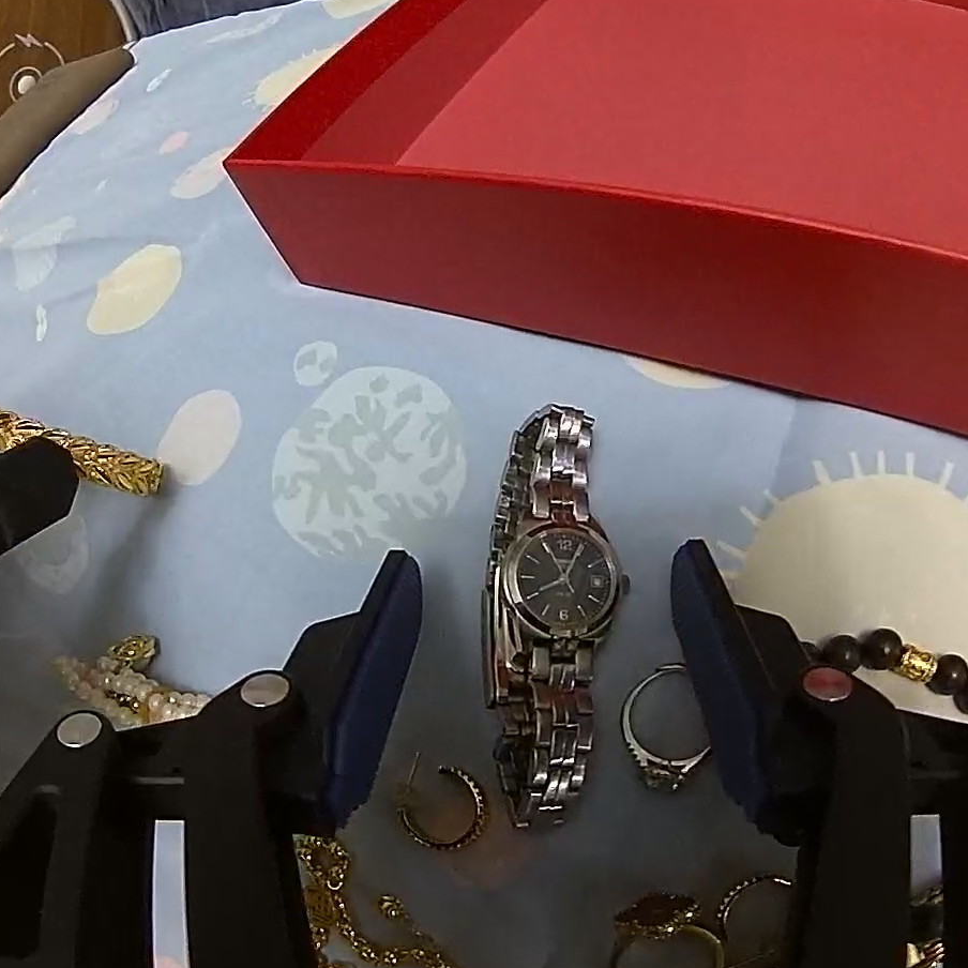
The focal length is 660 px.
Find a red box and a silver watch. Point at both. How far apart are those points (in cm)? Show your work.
Red box: at (835, 147), depth ≈ 18.1 cm
Silver watch: at (555, 581), depth ≈ 12.0 cm
Offset in the image plane ≈ 14.3 cm
Depth offset = 18.1 - 12.0 = 6.1 cm
Straight-line distance = √(offset in the image plane² + depth offset²) = √(14.3² + 6.1²) = 15.5 cm
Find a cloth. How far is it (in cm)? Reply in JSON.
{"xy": [936, 538], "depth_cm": 11.5}
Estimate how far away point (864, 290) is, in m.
0.104
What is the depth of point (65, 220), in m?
0.261
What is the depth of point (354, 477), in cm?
15.0
